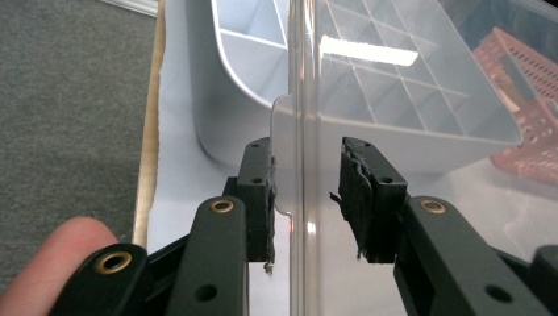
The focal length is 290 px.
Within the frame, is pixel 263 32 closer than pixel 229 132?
No

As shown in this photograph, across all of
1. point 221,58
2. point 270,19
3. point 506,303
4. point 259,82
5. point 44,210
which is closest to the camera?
point 506,303

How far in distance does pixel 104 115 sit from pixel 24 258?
43.3cm

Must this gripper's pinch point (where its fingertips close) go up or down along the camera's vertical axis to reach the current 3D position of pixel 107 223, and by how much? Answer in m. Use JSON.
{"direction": "down", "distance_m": 0.164}

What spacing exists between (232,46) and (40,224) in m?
0.771

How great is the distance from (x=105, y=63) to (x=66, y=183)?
0.448 meters

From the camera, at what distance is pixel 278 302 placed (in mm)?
174

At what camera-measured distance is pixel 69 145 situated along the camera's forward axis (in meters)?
0.793

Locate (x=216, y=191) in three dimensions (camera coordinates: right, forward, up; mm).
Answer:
(-42, 192, -22)

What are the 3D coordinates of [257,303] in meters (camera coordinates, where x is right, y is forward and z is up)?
(-0.013, 0.168, -0.086)

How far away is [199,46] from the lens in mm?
195

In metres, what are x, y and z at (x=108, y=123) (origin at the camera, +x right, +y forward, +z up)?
(-0.524, 0.874, 0.108)

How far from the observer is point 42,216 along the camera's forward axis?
69.4 centimetres

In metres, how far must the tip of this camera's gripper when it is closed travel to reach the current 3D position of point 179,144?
0.114

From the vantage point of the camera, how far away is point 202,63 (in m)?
0.183

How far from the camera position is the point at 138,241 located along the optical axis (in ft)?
0.544

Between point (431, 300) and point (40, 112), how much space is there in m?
1.036

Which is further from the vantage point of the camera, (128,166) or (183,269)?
(128,166)

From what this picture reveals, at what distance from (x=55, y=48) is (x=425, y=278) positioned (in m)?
1.197

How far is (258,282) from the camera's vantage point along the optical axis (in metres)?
0.174

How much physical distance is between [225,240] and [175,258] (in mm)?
15

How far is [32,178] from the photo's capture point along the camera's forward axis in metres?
0.720

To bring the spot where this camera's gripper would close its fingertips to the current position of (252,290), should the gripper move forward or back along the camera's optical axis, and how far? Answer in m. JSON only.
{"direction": "forward", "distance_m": 0.056}

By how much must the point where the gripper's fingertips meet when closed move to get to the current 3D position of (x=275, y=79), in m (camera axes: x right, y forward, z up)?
(-0.012, 0.107, 0.068)

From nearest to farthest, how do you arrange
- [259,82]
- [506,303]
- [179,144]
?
[506,303] → [179,144] → [259,82]

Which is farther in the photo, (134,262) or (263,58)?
(263,58)

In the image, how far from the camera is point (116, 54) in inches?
39.56
